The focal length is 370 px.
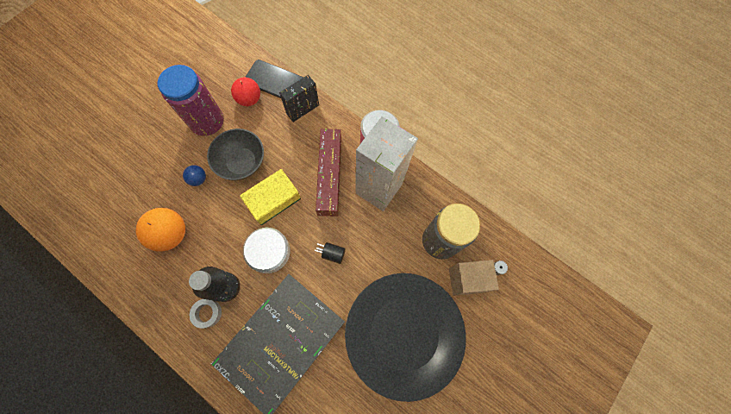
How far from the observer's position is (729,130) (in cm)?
178.1

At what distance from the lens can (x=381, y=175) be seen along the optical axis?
597 mm

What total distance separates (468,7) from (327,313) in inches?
74.58

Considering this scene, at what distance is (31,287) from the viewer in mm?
694

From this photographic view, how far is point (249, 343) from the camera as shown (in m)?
0.661

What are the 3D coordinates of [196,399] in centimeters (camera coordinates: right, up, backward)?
(-35.4, -40.3, -77.2)

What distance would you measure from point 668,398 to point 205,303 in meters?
1.734

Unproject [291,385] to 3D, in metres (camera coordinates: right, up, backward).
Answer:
(-0.128, -0.310, -0.643)

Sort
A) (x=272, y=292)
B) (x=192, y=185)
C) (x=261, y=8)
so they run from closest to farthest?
(x=272, y=292) → (x=192, y=185) → (x=261, y=8)

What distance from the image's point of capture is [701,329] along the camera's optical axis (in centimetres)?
150.3

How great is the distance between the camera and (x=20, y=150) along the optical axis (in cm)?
77.6

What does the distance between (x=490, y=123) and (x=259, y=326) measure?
1.473 metres

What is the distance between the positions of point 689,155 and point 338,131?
1853 millimetres

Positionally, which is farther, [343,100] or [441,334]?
[343,100]

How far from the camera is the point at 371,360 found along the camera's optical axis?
26.25 inches

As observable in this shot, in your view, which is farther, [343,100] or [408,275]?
[343,100]

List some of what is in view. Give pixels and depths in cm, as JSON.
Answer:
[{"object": "can", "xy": [265, 250], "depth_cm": 69.3}, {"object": "ball", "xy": [194, 175], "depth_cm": 72.8}, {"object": "box", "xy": [473, 278], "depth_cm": 65.0}, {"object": "bottle", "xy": [215, 285], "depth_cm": 60.4}]

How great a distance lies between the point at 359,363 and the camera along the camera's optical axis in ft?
2.165
